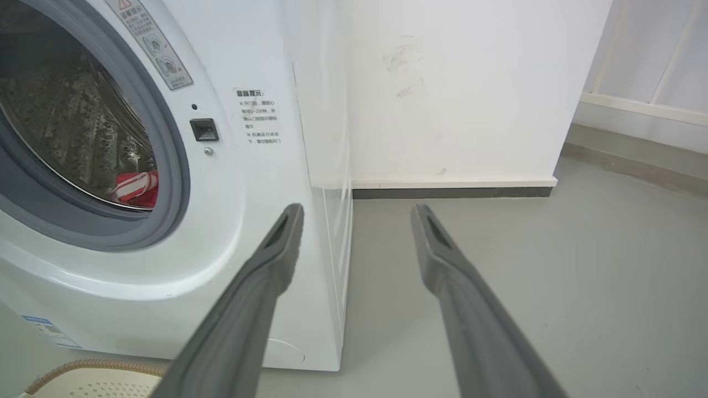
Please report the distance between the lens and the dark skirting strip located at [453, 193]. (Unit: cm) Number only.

96.1

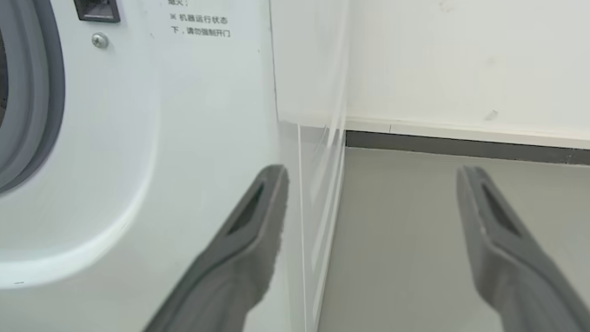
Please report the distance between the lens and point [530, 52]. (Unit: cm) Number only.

76.5

